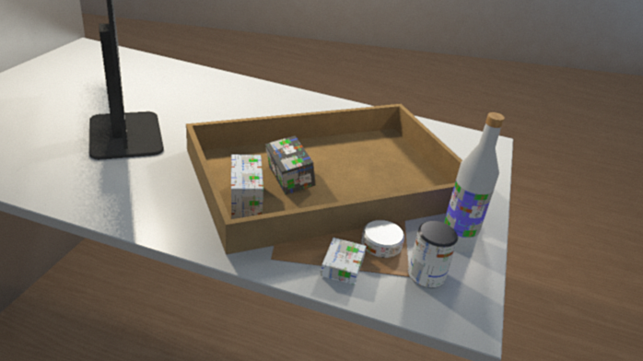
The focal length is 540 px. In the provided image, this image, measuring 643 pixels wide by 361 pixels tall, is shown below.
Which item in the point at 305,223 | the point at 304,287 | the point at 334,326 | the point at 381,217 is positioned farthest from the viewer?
the point at 334,326

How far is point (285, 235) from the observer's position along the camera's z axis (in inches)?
42.61

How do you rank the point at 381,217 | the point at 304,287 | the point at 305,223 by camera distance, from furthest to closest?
the point at 381,217, the point at 305,223, the point at 304,287

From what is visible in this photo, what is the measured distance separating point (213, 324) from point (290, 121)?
2.884ft

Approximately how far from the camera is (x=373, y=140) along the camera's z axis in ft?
4.86

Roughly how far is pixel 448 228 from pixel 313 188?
37.0 cm

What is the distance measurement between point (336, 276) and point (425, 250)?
0.17 meters

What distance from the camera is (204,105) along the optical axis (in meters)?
1.56

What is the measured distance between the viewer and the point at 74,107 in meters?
1.47

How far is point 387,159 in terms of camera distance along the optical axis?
4.605 feet

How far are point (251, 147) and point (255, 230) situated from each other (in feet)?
1.27

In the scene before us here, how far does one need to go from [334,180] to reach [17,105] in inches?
34.57

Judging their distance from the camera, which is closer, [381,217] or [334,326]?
[381,217]

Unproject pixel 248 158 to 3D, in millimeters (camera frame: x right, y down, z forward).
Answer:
(-161, -48, 1191)

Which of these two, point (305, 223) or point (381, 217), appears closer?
point (305, 223)

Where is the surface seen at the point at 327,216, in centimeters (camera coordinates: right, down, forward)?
(1.2, 7.4, 109.9)

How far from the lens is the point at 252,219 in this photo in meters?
1.03

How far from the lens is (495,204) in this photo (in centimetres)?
128.6

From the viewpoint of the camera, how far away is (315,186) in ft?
4.17

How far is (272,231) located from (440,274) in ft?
1.09

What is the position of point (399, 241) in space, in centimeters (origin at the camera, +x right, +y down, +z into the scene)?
(15.5, 12.2, 107.7)

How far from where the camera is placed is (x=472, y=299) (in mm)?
1015
